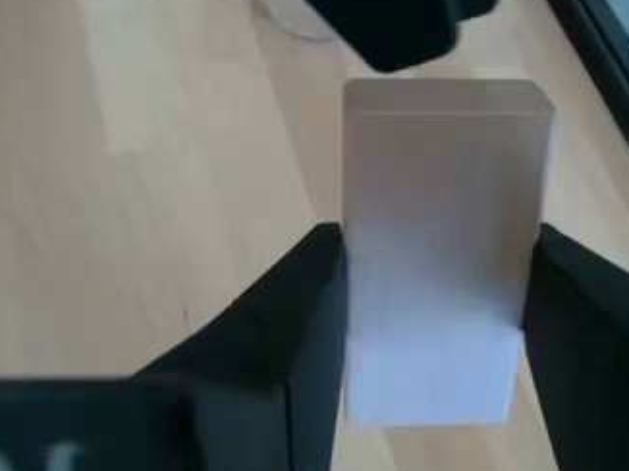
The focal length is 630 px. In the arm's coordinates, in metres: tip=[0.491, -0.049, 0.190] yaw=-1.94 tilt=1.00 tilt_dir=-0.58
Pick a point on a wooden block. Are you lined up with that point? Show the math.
Wooden block: at (442, 246)
Where the gripper would land if it went straight down: (421, 269)
Error right in the image ≈ -0.002 m
Error up in the image ≈ -0.002 m
Image right, in the arm's axes = (cos(yaw), sin(yaw)) = (cos(-1.94), sin(-1.94)) = (-0.361, -0.933)
Image up, in the arm's axes = (-sin(yaw), cos(yaw)) = (0.933, -0.361)
Move = error right × image right + error up × image up = -0.002 × (-0.361, -0.933) + (-0.002) × (0.933, -0.361) = (-0.001, 0.003) m
Target = tip + move = (0.491, -0.049) + (-0.001, 0.003) = (0.490, -0.046) m
Distance to move = √((-0.001)² + 0.003²) = 0.003 m
Lined up (within 0.02 m)? 0.003 < 0.02, so yes
